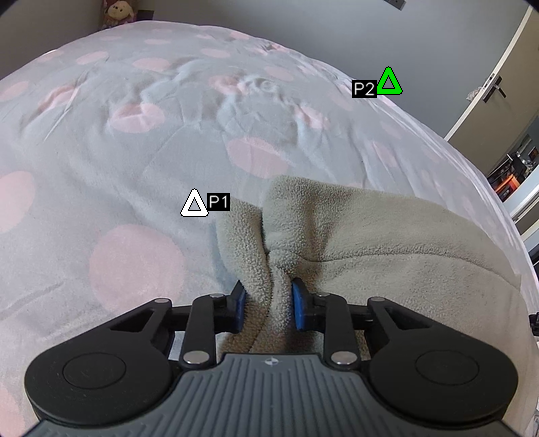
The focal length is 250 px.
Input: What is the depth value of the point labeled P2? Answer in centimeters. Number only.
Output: 132.5
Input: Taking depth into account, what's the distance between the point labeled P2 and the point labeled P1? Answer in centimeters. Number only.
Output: 167.4
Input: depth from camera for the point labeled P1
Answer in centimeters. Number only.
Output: 20.2
